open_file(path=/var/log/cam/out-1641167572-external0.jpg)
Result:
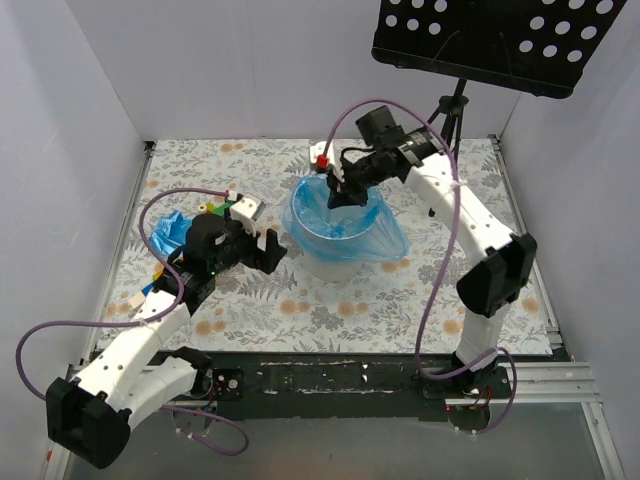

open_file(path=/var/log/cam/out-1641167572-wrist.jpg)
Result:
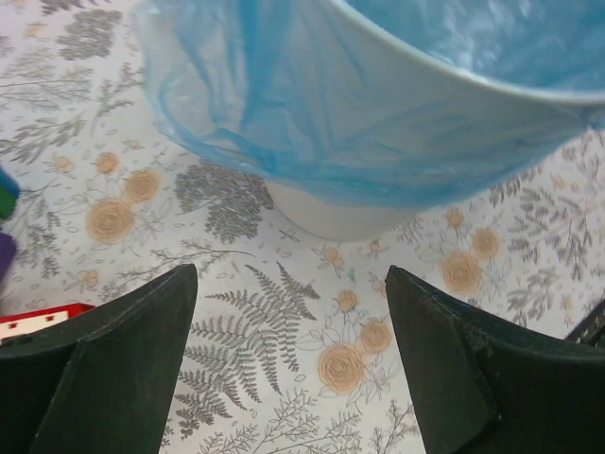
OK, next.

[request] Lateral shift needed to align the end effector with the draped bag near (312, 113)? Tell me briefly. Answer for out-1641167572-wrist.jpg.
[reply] 0.8 centimetres right, approximately.
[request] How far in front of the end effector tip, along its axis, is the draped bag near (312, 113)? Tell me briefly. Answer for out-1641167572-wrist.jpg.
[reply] Close to 5.6 centimetres.
